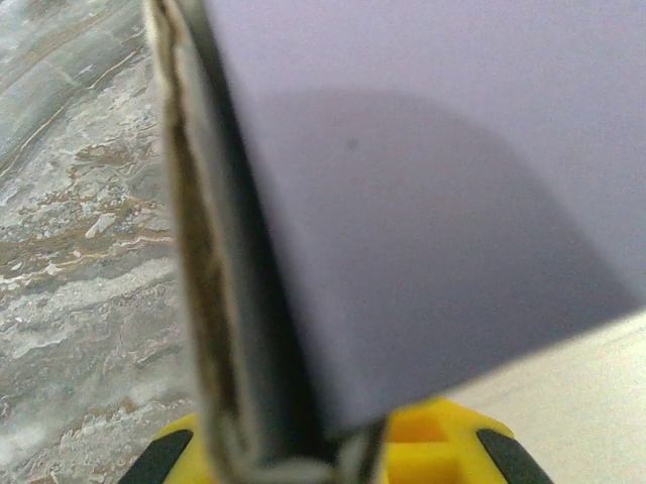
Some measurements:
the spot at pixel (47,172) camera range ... 20.6 centimetres.
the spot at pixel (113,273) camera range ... 17.8 centimetres.
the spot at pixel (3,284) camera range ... 17.9 centimetres.
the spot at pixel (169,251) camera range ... 18.1 centimetres.
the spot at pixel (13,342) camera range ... 16.7 centimetres.
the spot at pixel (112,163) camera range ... 20.5 centimetres.
